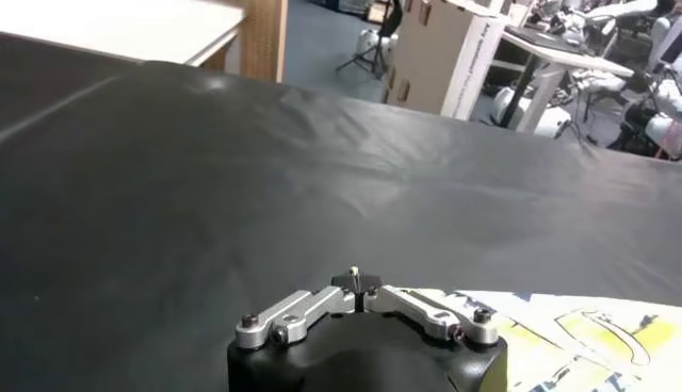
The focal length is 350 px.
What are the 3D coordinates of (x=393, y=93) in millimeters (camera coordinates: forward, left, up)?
(1662, -246, 495)

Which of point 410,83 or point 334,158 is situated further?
point 410,83

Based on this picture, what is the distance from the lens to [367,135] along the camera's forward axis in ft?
1.407

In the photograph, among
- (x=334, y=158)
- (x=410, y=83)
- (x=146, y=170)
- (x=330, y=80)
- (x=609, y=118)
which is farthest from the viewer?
(x=609, y=118)

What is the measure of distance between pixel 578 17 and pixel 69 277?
9.678ft

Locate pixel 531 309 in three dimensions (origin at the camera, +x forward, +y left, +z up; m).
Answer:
(0.254, -0.138, -0.081)

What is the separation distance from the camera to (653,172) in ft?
1.685

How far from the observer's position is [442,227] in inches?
12.42

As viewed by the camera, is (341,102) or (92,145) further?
(341,102)

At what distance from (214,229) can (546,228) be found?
30.9 centimetres

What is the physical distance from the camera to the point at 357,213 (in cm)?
30.9

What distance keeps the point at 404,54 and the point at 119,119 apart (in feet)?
4.661

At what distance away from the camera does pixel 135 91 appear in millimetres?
411

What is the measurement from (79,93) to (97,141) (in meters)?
0.110

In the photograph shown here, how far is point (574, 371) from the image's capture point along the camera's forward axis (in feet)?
0.715

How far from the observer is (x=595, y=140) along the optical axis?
3.030 m

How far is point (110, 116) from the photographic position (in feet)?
1.179

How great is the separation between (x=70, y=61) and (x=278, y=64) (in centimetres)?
58.1

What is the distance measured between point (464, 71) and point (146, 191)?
3.462 ft

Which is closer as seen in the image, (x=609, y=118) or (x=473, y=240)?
(x=473, y=240)

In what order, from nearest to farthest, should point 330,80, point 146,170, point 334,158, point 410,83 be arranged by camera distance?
point 146,170 < point 334,158 < point 410,83 < point 330,80

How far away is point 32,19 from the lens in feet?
1.802

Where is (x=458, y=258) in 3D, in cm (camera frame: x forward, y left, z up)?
(28.7, -9.6, -5.0)
